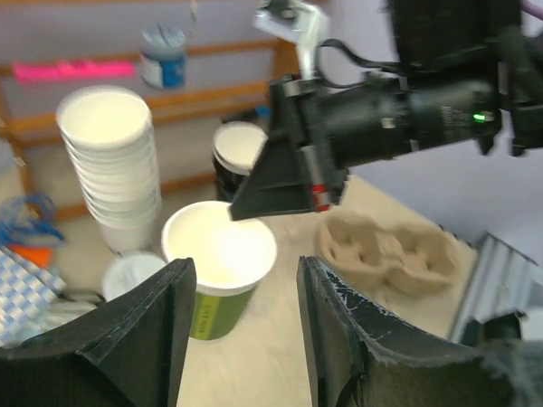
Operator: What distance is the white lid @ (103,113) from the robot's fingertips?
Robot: about 12.4 in
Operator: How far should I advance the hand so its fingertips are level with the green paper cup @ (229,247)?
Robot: about 4.5 in
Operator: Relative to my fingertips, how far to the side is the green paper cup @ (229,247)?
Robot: left: 1.0 in
